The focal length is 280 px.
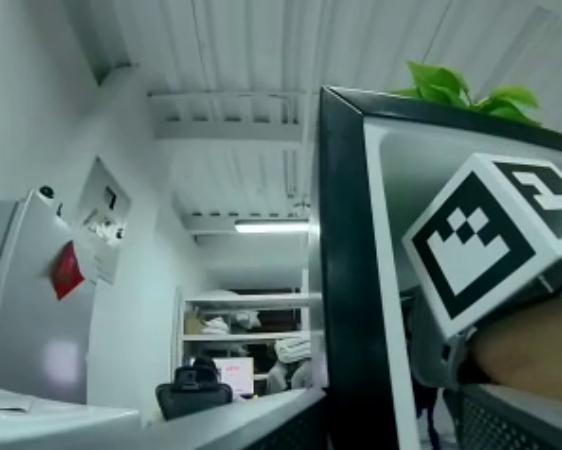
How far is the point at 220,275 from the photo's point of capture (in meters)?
4.328

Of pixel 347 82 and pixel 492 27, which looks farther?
pixel 347 82

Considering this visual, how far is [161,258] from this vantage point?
3.129 m

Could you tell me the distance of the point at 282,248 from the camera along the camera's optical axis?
418.9 cm

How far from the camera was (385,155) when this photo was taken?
14.9 centimetres

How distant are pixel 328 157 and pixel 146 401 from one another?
2899 millimetres

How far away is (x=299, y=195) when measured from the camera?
3.425 m

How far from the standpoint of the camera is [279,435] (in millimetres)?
79

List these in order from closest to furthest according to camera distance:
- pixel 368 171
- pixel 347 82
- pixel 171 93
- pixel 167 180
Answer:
1. pixel 368 171
2. pixel 347 82
3. pixel 171 93
4. pixel 167 180

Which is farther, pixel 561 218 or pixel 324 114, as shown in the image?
pixel 324 114

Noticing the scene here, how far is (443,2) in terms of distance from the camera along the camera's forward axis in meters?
1.305

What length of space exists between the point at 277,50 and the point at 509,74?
5.700 feet

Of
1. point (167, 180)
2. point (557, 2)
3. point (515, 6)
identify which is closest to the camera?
point (557, 2)

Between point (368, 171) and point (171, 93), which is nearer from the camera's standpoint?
point (368, 171)

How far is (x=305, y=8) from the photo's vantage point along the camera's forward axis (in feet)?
5.173

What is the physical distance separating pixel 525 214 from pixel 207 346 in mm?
3785

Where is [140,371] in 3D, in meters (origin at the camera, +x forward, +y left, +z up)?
(2.272, 1.218, -1.151)

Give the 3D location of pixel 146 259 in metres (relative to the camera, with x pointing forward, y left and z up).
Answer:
(2.467, 1.128, -0.274)

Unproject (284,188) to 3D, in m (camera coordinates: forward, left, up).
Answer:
(3.357, -0.035, 0.421)

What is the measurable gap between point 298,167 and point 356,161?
9.347ft

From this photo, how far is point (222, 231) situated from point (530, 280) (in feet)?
13.312

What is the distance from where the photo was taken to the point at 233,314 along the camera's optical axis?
12.713ft

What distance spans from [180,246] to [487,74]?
12.151 feet
